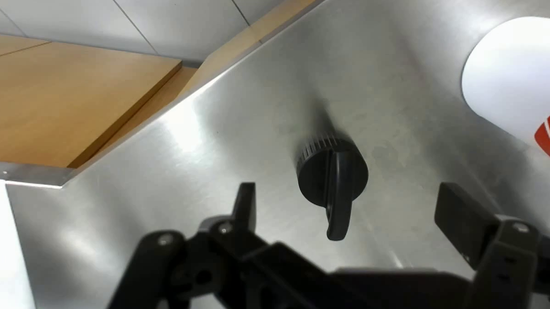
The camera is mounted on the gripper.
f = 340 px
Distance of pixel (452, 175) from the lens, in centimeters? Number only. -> 35.6
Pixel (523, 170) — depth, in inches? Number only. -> 13.9
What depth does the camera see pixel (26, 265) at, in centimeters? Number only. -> 40.1
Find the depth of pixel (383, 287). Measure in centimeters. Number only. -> 8.9
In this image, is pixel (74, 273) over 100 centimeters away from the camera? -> No
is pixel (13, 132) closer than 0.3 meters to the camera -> No
